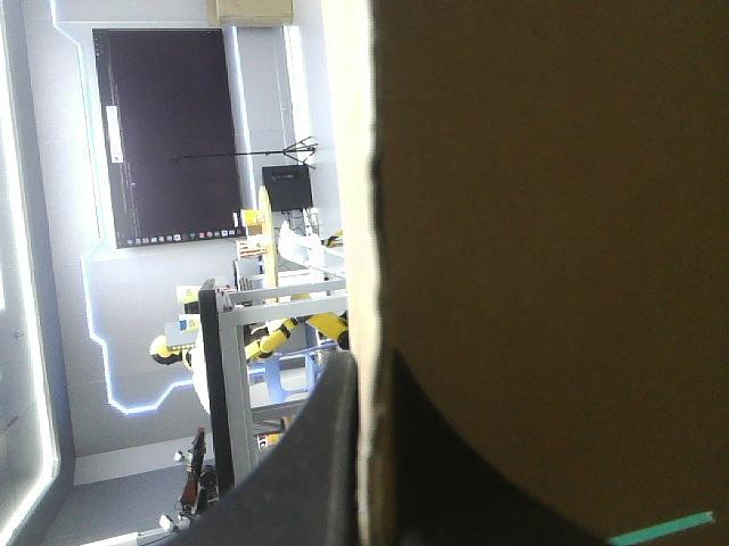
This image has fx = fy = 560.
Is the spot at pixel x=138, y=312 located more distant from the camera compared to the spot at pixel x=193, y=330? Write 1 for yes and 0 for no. 1
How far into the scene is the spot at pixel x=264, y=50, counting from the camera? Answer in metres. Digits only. 5.81
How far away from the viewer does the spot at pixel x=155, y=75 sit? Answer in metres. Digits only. 5.61
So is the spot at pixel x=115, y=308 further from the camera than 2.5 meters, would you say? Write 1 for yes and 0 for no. 1
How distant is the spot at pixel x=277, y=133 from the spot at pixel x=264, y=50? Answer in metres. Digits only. 0.84
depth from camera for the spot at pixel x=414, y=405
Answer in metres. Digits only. 0.09
